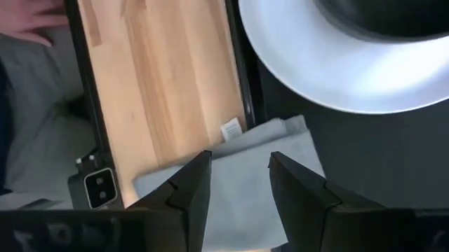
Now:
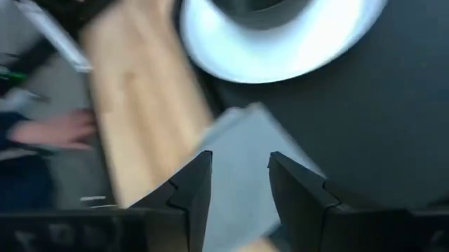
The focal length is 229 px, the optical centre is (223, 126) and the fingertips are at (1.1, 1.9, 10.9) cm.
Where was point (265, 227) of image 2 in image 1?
[275, 240]
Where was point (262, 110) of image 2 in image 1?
[302, 129]
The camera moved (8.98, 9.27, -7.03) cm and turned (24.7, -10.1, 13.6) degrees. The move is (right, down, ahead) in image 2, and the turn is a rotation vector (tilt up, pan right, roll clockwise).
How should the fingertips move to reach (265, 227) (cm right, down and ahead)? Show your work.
Match in image 1: (275, 240)
Lens distortion: small
Without the rotation = (275, 240) rotated by (-24.7, 10.1, -13.6) degrees = (409, 397)
Shift in y = 397 - 227 = 170 px
Pixels from centre = 397 - 126 = 271 px
Depth = (focal length * move down - pixels from centre * move ahead) / shift = (229 * 9.27 - 271 * (-7.03)) / 170 = (2122.83 - (-1905.13)) / 170 = 4027.96 / 170 = 23.7 cm
Right of the camera ≈ 4.4 cm
Down from the camera ≈ 10.6 cm
Offset = (right, down, depth) - fingertips = (4.4, 10.6, 23.7) - (1.1, 1.9, 10.9) = (3.3, 8.7, 12.8) cm
Is that point where the fingertips would close? no
